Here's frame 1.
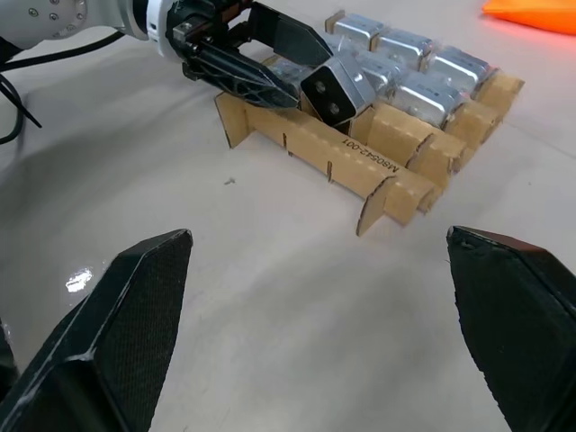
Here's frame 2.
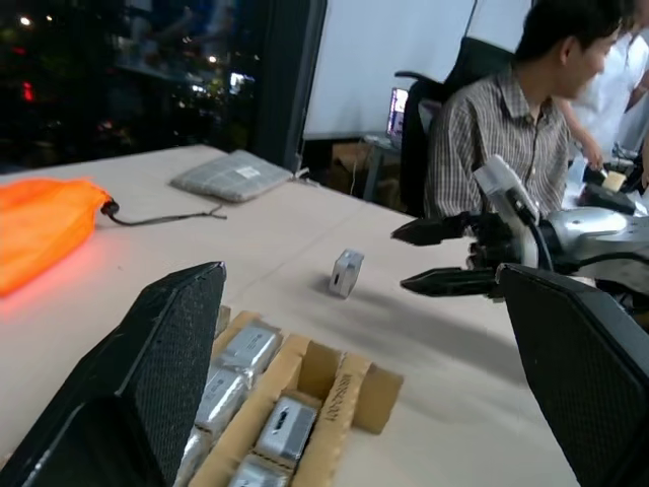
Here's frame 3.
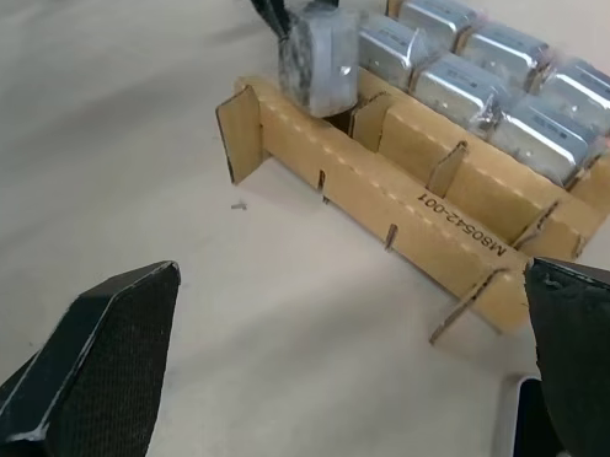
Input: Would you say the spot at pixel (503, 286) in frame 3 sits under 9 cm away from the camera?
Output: nope
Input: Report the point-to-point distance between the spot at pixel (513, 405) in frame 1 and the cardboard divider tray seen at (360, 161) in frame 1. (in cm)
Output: about 18.0 cm
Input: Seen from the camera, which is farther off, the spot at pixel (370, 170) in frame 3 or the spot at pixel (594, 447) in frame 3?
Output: the spot at pixel (370, 170) in frame 3
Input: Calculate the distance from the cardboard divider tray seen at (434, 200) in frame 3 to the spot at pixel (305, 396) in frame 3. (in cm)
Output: about 10.3 cm
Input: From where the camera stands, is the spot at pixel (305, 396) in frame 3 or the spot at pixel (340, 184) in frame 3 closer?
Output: the spot at pixel (305, 396) in frame 3
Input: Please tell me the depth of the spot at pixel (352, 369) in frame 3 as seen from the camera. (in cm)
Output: about 21.0 cm
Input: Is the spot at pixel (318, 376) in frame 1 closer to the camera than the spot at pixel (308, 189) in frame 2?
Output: yep
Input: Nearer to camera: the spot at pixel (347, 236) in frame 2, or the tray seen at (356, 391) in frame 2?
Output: the tray seen at (356, 391) in frame 2
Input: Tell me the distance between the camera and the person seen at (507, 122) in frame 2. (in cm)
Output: about 87.9 cm
